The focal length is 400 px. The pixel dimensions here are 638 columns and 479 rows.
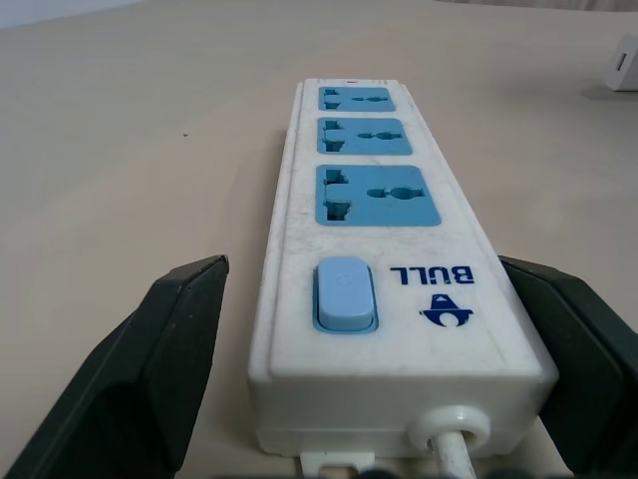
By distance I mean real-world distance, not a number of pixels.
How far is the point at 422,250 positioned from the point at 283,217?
1.50 inches

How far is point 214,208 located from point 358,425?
0.116m

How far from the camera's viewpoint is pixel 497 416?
0.077 meters

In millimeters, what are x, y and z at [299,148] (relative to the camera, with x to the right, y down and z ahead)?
(-7, -33, 140)

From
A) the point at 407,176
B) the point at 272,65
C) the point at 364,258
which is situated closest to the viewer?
the point at 364,258

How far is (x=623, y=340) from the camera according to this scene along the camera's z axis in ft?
0.206

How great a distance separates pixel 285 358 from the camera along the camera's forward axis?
0.236ft

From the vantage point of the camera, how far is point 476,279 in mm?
88

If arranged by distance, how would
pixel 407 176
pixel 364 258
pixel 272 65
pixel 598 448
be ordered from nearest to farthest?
pixel 598 448 → pixel 364 258 → pixel 407 176 → pixel 272 65

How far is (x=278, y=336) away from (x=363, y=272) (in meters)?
0.023

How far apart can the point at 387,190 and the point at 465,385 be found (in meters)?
0.062

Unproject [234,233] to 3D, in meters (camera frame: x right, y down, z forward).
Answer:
(-0.034, -0.003, 0.157)

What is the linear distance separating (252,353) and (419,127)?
119mm

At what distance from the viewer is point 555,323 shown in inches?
2.92

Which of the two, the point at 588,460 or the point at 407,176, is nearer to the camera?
the point at 588,460

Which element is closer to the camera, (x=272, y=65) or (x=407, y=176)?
(x=407, y=176)

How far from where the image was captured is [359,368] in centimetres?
7.1

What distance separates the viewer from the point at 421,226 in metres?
0.104

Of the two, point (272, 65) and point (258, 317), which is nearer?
point (258, 317)

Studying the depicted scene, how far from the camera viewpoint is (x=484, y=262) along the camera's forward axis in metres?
0.093

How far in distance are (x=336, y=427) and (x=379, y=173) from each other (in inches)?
3.01

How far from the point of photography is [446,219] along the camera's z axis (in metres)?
0.107

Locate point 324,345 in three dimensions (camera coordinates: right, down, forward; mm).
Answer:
(1, 20, 75)
